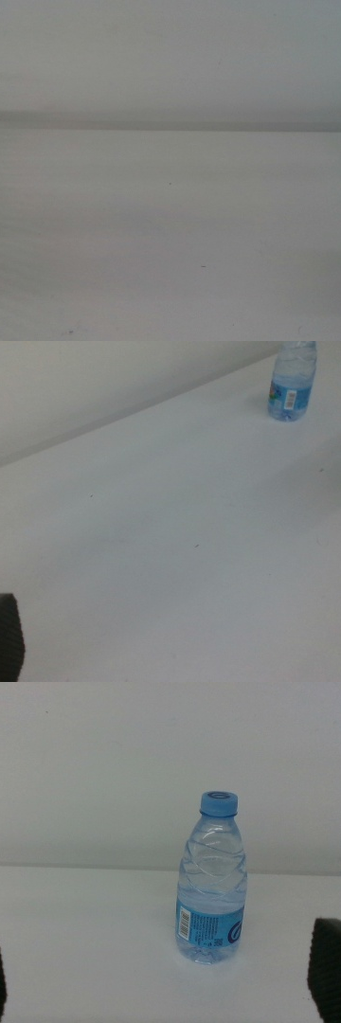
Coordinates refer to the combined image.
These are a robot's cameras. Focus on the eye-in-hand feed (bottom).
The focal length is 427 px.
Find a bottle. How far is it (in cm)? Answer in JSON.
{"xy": [215, 883], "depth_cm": 36.9}
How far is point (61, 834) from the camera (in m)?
0.655
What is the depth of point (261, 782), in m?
0.609
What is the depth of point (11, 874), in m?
0.604
